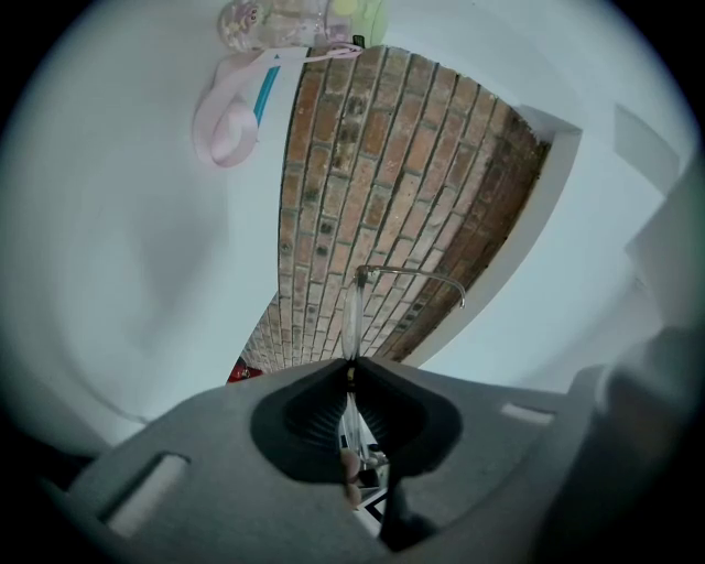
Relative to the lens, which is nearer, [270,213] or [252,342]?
[270,213]

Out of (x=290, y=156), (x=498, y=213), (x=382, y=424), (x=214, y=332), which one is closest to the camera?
(x=382, y=424)

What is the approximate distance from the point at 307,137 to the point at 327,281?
1.472 feet

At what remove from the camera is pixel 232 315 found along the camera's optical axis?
0.350 meters

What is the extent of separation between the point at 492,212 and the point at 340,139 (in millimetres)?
485

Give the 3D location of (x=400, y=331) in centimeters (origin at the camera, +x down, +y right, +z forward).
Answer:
(24.5, 23.7, 77.5)

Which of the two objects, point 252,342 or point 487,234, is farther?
point 252,342

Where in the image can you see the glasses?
(349, 315)

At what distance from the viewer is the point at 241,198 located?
0.881 feet

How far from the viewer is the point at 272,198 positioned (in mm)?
385

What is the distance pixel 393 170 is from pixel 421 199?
4.33 inches

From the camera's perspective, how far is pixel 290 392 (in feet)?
0.214

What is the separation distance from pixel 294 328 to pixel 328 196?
0.652 m

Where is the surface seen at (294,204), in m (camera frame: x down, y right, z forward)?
(-0.218, -0.162, 0.434)

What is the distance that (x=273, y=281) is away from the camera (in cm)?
56.9

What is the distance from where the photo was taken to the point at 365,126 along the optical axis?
309 millimetres

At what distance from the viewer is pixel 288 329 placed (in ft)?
2.674

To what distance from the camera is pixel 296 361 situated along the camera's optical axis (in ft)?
3.468
